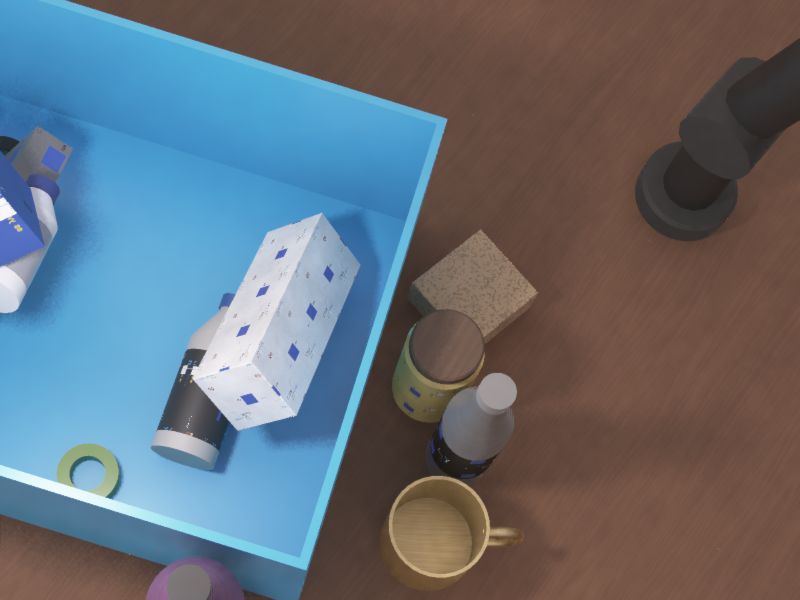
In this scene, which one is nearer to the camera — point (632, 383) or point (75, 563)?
point (75, 563)

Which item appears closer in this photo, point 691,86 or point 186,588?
point 186,588

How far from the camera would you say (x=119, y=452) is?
4.144 feet

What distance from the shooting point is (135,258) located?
1.33m

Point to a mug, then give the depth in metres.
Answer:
[438,533], 1.267 metres

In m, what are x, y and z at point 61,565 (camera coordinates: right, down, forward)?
(-0.304, 0.238, 1.227)

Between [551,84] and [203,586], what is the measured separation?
72.1 cm

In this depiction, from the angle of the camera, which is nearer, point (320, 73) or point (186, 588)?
point (186, 588)

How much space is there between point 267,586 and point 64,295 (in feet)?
1.15

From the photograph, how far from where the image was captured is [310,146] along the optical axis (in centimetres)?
127.6

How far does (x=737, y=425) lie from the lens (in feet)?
4.39

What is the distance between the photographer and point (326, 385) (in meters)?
1.30

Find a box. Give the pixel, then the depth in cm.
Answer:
(278,324), 117.3 cm

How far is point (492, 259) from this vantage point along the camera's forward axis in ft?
4.33

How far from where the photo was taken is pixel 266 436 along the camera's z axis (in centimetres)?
128.2

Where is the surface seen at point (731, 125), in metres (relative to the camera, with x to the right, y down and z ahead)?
(0.290, -0.153, 1.199)

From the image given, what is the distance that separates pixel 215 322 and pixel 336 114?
8.85 inches

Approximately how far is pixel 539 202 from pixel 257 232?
288 mm

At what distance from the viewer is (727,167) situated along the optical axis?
123.9 centimetres
